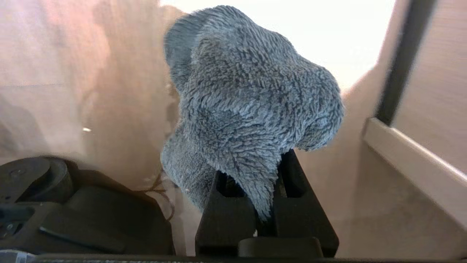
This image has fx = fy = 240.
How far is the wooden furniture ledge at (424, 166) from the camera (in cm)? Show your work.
Actual size: about 6.4 cm
Edge pixels: (411, 182), (435, 154)
Apparent size = sqrt((435 - 411)^2 + (182 - 154)^2) = 37 px
Depth = focal length * actual size / apparent size = 240 * 6.4 / 37 = 41.5 cm
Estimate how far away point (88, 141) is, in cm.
47.8
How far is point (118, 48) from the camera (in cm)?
40.6
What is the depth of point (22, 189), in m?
0.385
